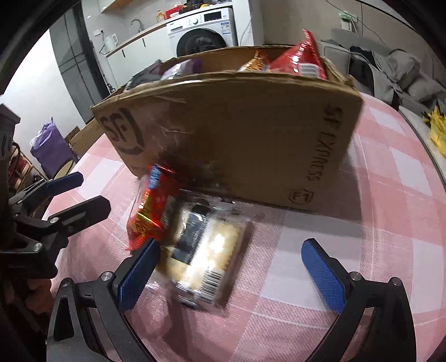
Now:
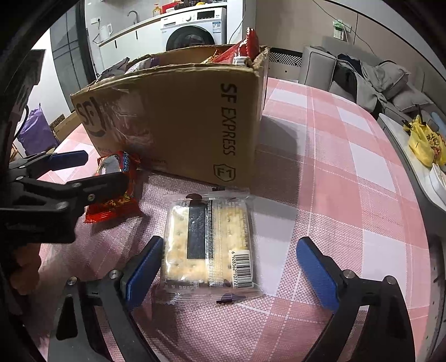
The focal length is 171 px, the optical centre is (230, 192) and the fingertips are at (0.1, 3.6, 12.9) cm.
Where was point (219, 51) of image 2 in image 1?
[261, 54]
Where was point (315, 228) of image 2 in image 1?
[378, 243]
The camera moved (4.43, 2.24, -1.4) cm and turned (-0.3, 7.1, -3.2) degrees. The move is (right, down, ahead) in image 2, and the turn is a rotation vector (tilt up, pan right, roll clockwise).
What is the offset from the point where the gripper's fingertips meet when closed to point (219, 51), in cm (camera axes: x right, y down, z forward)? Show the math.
Match in image 1: (261, 54)
Lens distortion: too large to triangulate
Depth by eye ≈ 18.6 cm
Right of the camera ≈ -1.7 cm
Down from the camera ≈ -20.6 cm
From the fingertips = (right, down, depth) − fingertips = (-1.7, -20.6, 18.6) − (0.1, 3.6, 12.9) = (-1.8, -24.2, 5.7) cm
Would closing now pinch that exact spot? no
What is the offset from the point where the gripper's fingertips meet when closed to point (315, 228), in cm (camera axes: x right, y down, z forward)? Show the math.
Match in image 1: (378, 243)
Lens distortion: too large to triangulate
Depth by eye ≈ 14.5 cm
Right of the camera ≈ 8.0 cm
Down from the camera ≈ 3.4 cm
From the fingertips = (right, down, depth) − fingertips = (8.0, 3.4, 14.5) − (0.1, 3.6, 12.9) = (7.9, -0.2, 1.6) cm
Would closing now pinch that exact spot? no
